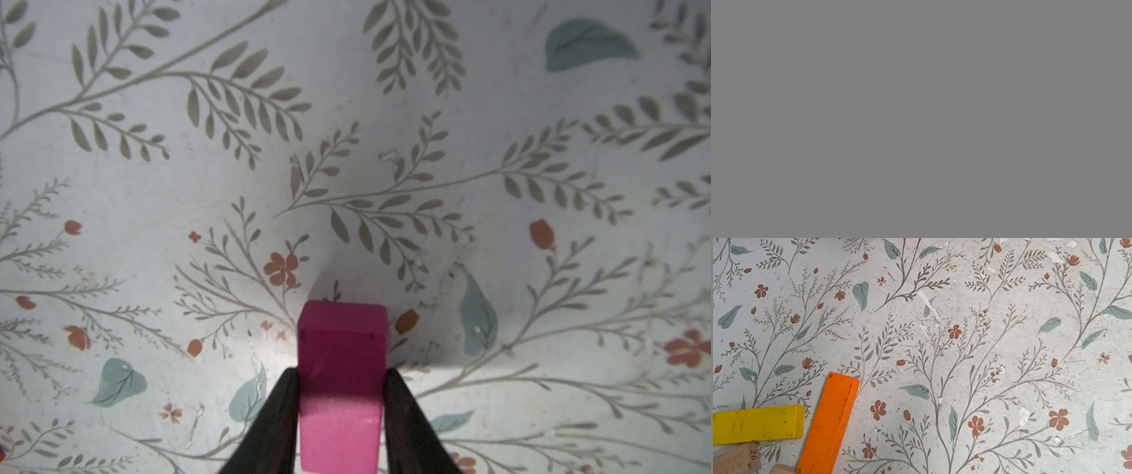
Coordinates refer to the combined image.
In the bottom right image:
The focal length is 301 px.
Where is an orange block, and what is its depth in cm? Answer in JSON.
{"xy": [829, 427], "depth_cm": 27.9}
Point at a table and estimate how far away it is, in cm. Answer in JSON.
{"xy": [1065, 338], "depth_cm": 28.9}
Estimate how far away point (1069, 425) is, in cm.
26.5
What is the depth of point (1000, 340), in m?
0.296
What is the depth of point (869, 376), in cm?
30.3
